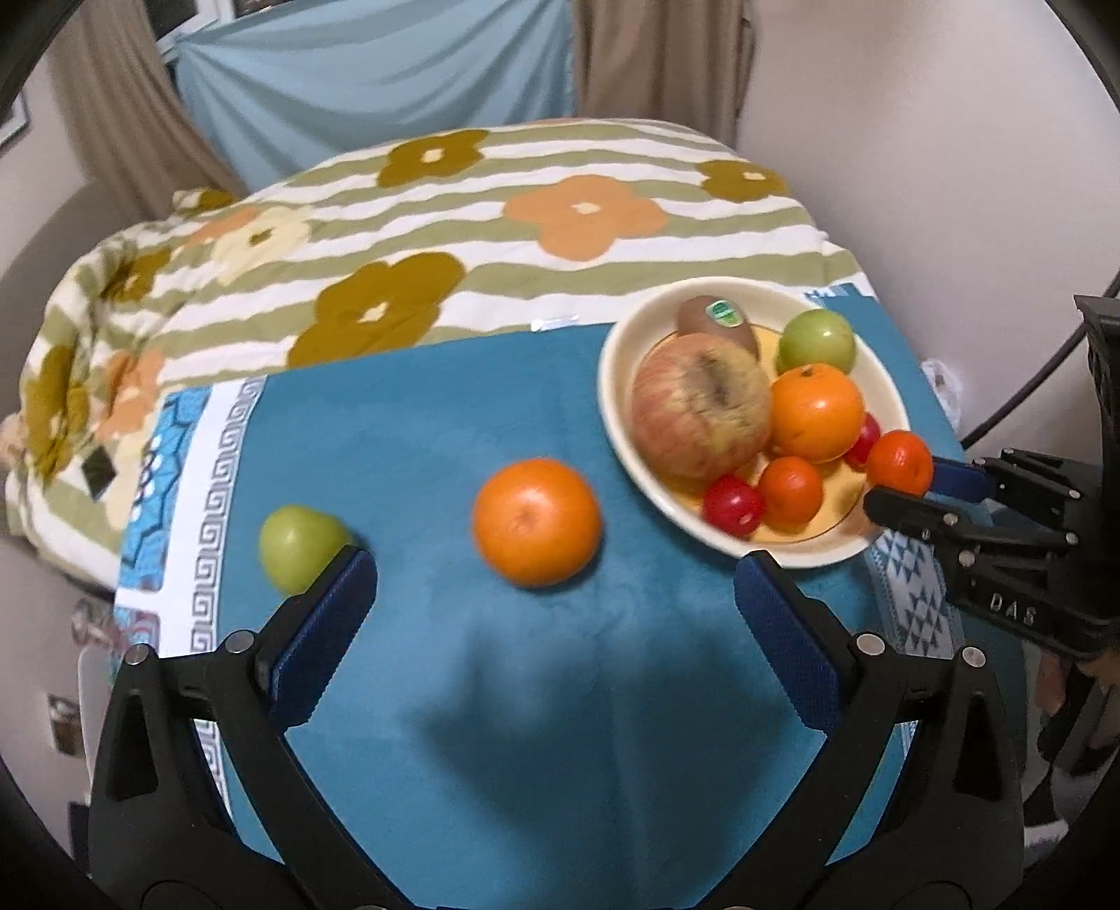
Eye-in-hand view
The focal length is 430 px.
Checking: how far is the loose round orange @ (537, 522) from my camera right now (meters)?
0.176 m or so.
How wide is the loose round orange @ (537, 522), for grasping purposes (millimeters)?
Probably around 56 mm.
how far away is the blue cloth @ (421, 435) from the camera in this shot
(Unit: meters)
Maybe 0.253 m.
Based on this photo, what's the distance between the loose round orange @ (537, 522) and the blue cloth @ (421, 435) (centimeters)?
I get 11.2 cm.
